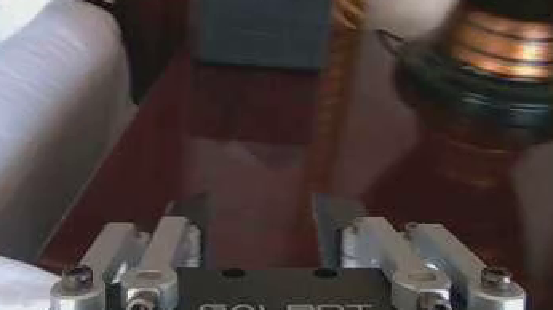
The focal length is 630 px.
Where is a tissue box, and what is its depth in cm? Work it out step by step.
Location: (275, 26)
Edge pixels: (198, 4), (330, 14)
Size in the image = sqrt((330 - 198)**2 + (14 - 4)**2) = 132 px
Actual size ~ 12.5 cm
Depth = focal length * actual size / size in the image = 630 * 12.5 / 132 = 59.7 cm
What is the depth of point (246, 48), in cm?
60.4
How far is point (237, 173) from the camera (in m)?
0.46
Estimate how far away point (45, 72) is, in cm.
59.4
